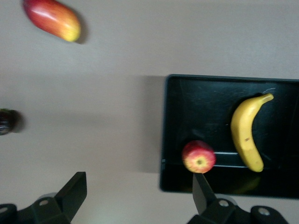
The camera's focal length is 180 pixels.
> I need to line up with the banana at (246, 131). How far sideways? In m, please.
0.220 metres to the right, approximately.
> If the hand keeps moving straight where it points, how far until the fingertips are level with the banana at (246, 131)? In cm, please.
23.5 centimetres more.
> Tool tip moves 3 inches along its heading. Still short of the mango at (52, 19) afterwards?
Yes
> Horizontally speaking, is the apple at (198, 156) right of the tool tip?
Yes
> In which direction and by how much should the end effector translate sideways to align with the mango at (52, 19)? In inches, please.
7.0 inches to the left, approximately.
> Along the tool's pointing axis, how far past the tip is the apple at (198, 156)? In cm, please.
22.4 centimetres ahead.
